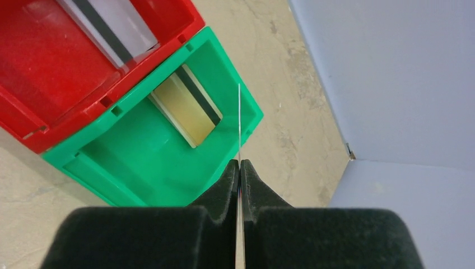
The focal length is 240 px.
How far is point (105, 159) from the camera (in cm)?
24.8
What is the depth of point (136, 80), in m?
0.195
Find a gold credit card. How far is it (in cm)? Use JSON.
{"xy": [180, 98], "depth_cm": 28.7}
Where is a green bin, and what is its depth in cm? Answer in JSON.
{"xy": [129, 157], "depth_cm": 26.4}
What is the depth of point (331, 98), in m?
0.569
